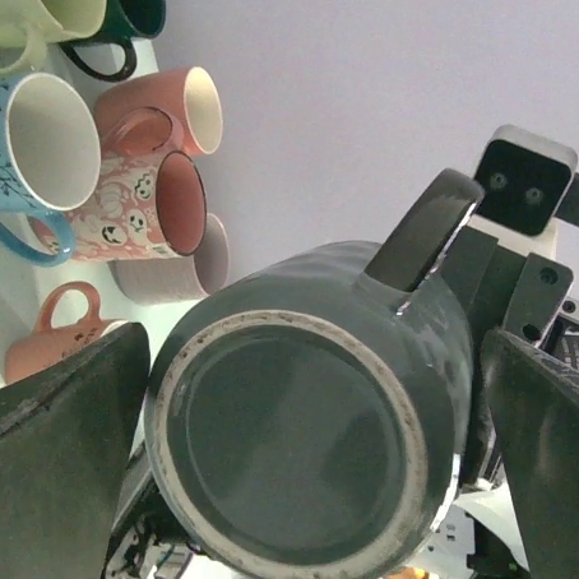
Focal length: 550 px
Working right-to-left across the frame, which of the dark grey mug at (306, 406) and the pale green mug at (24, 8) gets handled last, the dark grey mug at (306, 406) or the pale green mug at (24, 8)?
the pale green mug
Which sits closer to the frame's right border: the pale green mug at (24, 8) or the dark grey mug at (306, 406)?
the dark grey mug
